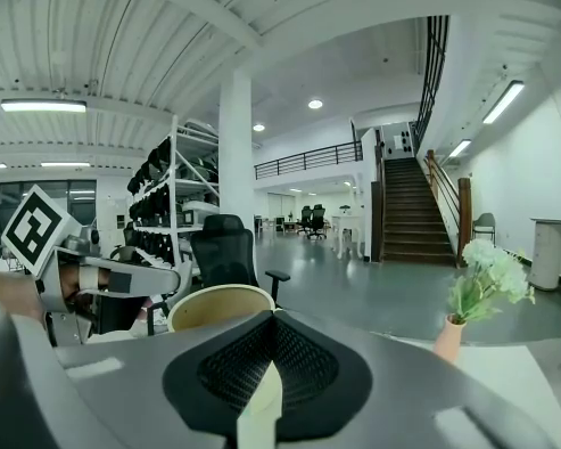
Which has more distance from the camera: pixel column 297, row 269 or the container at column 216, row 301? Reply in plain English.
Pixel column 297, row 269 is farther.
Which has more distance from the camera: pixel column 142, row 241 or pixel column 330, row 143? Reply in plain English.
Pixel column 330, row 143 is farther.
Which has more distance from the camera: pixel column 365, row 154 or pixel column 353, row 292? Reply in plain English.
Pixel column 365, row 154 is farther.
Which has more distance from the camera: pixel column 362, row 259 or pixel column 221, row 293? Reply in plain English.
Pixel column 362, row 259 is farther.
